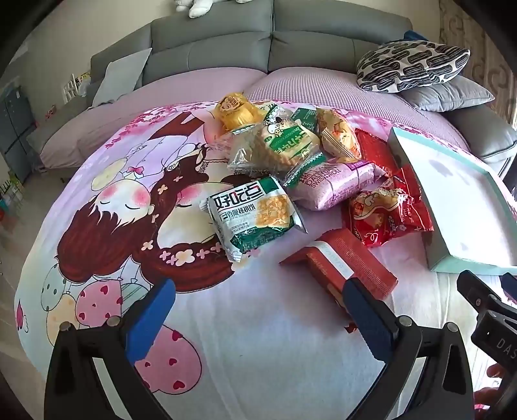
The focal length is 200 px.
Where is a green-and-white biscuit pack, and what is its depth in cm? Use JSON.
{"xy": [252, 216], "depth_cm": 15.1}
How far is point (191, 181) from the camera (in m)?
0.215
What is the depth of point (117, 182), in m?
0.212
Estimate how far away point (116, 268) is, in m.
0.150
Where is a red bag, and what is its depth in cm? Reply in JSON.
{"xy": [384, 213], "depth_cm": 13.7}
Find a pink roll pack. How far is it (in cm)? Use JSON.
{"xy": [333, 187], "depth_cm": 14.9}
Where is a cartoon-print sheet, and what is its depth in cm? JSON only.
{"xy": [258, 355], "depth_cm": 11.0}
